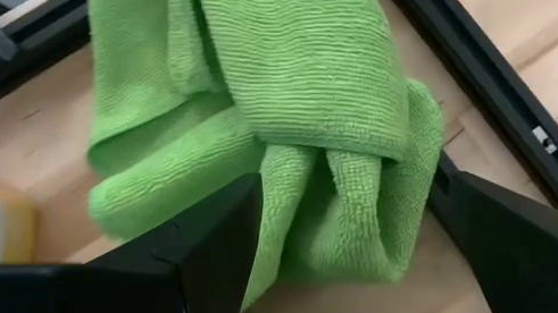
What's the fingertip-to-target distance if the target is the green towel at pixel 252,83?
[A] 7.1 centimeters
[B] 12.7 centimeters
A
